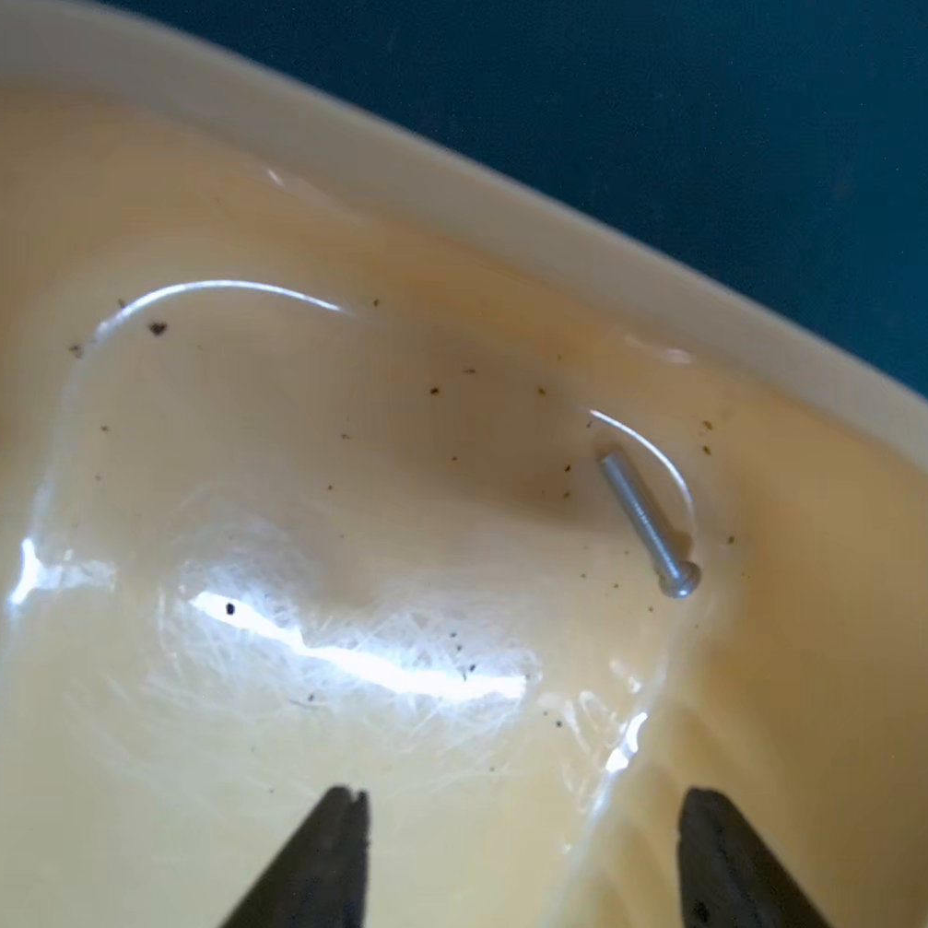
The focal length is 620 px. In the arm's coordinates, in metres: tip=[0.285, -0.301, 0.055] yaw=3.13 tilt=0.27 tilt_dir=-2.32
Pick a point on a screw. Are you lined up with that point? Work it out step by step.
Screw: pixel (678, 576)
Where the gripper would land: (492, 673)
Error right in the picture ≈ 0.040 m
Error up in the picture ≈ 0.019 m
Picture right, in the arm's axes = (cos(yaw), sin(yaw)) = (cos(3.13), sin(3.13)) = (-1.000, 0.012)
Picture up, in the arm's axes = (-sin(yaw), cos(yaw)) = (-0.012, -1.000)
Move = error right × picture right + error up × picture up = 0.040 × (-1.000, 0.012) + 0.019 × (-0.012, -1.000) = (-0.040, -0.019) m
Target = tip + move = (0.285, -0.301) + (-0.040, -0.019) = (0.245, -0.320) m
Length of the move = √((-0.040)² + (-0.019)²) = 0.044 m
Lined up (within 0.02 m)? 0.044 ≥ 0.02, so no
